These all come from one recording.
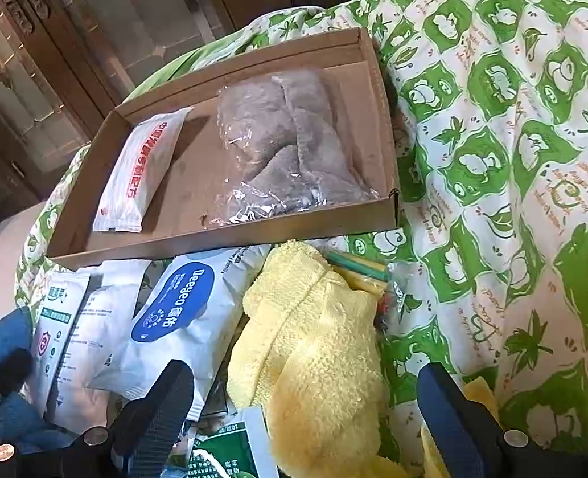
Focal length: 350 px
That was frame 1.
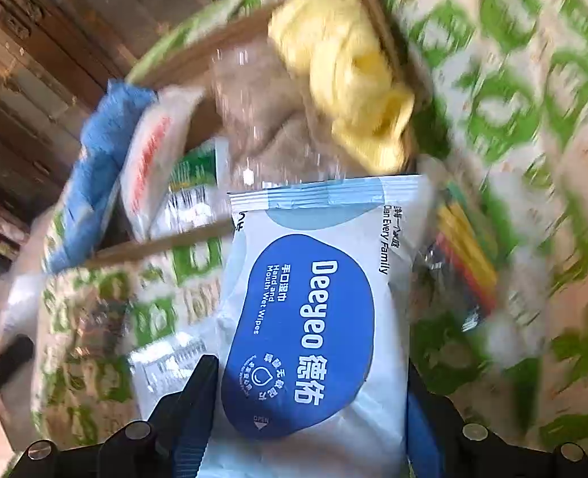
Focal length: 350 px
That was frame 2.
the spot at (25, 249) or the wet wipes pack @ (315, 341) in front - The wet wipes pack @ (315, 341)
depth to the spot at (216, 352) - 11.5cm
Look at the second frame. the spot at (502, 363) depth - 12.5cm
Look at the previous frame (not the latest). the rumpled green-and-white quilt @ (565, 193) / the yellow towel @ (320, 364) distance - 12.7cm
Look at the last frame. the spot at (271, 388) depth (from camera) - 9.9cm
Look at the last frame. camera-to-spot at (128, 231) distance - 27.8cm
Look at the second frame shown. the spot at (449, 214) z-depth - 14.4cm
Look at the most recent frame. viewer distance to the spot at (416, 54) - 18.9cm
